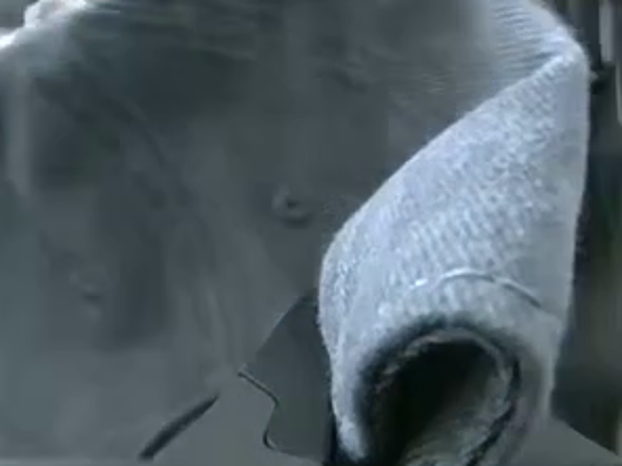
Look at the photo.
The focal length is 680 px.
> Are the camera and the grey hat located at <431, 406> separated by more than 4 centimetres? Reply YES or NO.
YES
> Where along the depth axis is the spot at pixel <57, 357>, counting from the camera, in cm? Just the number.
15.7
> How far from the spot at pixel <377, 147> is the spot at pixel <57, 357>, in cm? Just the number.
8.8
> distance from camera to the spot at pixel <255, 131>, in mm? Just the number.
154
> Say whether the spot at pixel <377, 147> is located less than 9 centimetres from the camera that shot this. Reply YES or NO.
NO
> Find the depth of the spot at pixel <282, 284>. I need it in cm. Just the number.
15.4
